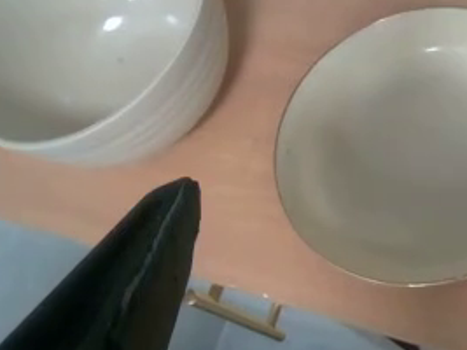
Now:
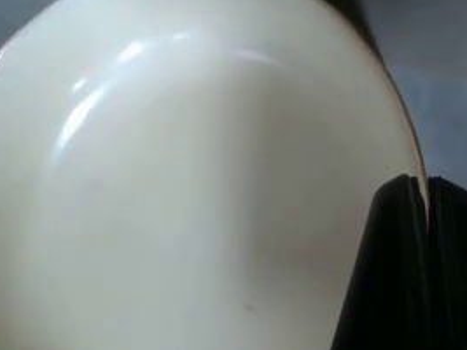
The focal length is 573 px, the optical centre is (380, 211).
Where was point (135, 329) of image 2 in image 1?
out of view
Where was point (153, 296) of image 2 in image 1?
out of view
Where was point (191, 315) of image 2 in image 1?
out of view
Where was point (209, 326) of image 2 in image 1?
out of view
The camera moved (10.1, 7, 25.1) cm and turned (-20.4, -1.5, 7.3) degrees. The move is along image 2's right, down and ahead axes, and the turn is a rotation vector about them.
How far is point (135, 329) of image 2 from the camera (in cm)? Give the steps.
In image 1: out of view, so can't triangulate
Estimated depth ≈ 17.7 cm
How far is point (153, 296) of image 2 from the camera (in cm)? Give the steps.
In image 1: out of view, so can't triangulate
Estimated depth ≈ 17.8 cm
